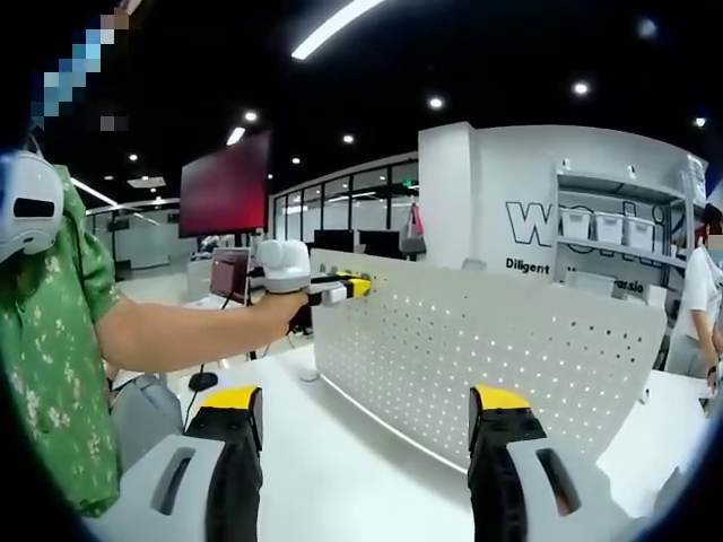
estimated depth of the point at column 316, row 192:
530.0 centimetres.
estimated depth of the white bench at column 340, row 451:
38.9 centimetres.
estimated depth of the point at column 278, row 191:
589.9 centimetres.
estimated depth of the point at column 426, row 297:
35.8 centimetres.
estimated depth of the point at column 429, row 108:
248.6 centimetres.
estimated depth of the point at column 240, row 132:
233.6 centimetres.
